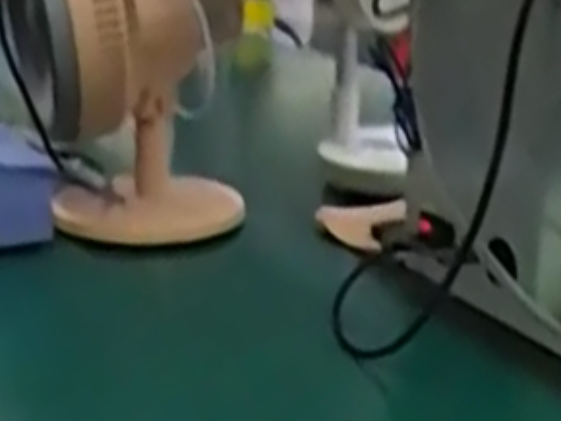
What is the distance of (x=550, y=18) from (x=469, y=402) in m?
0.289

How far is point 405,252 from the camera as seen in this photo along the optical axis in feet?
3.426

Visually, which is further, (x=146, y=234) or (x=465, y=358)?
(x=146, y=234)

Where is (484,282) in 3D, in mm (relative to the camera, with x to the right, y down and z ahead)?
(156, 56, 982)

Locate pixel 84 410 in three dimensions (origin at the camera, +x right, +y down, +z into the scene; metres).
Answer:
(-0.171, 0.175, 1.086)

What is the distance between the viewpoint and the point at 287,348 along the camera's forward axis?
1143 mm

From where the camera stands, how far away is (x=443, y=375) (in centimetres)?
99.1

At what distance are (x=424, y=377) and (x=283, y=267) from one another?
0.787 feet

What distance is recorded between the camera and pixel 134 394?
3.631ft

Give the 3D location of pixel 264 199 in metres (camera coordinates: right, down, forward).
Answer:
(-0.016, -0.010, 1.246)

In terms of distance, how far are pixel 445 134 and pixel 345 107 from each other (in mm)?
413

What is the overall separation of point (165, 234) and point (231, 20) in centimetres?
22.7

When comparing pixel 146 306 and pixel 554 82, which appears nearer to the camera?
pixel 554 82

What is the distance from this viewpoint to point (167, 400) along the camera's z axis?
3.714 ft

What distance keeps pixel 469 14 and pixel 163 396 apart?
0.431 metres

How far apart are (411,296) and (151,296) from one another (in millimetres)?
254

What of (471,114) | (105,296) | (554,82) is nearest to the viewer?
(554,82)

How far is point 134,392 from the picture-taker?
1108mm

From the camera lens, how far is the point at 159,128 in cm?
122.6

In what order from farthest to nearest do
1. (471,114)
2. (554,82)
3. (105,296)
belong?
(105,296)
(471,114)
(554,82)

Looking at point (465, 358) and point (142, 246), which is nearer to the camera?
point (465, 358)

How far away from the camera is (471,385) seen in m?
0.974

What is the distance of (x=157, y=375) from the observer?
1127 millimetres
